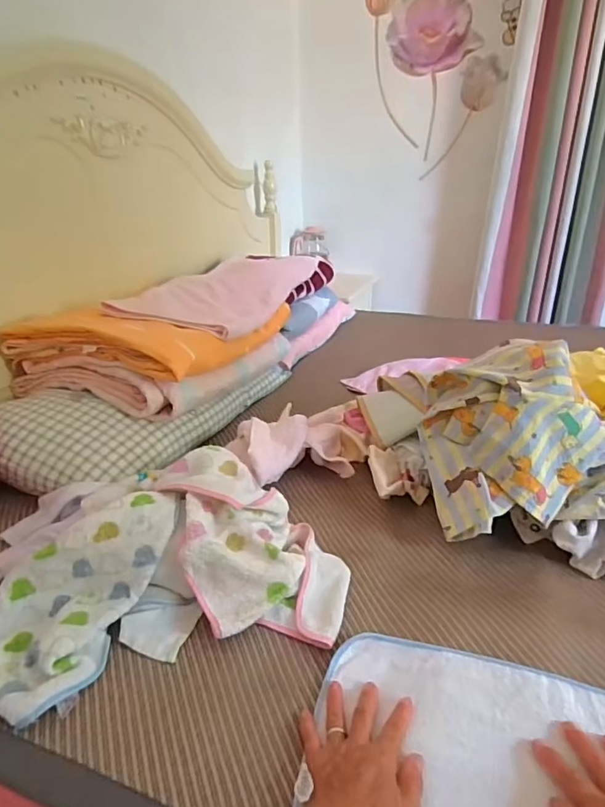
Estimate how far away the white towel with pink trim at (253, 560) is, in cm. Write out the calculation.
Edges: (164, 469), (330, 648)
Actual size ≈ 33.4 cm
Size in pixels = √((330 - 164)² + (648 - 469)²) = 244 px
Focal length ≈ 490 px
Distance from the camera = focal length × actual size / size in pixels = 490 × 33.4 / 244 = 67.1 cm
